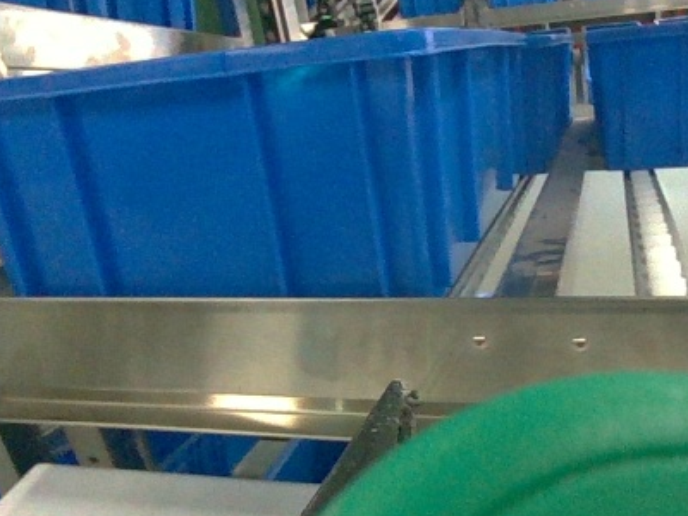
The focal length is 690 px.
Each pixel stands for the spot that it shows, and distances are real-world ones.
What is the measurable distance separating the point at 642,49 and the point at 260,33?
578mm

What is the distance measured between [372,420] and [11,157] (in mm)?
436

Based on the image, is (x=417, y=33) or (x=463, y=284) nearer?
(x=417, y=33)

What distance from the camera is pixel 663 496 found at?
2.35 inches

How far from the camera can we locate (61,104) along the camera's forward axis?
45.1 centimetres

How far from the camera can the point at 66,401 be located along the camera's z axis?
54.8 centimetres

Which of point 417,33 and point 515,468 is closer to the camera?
point 515,468

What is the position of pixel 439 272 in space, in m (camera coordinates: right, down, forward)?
(0.059, 0.009, 0.418)

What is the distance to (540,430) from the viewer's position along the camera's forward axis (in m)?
0.065

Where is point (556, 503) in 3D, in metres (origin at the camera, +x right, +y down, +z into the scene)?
(0.019, 0.022, 0.061)

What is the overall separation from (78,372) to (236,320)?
144mm

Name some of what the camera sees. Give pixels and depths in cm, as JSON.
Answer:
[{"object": "green button", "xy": [633, 511], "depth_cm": 6.0}]

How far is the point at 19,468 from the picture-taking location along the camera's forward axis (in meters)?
0.713

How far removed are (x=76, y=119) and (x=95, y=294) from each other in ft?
0.409

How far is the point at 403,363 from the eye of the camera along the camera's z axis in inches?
17.57

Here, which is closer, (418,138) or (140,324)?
(418,138)

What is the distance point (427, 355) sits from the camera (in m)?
0.440

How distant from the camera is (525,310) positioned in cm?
41.2
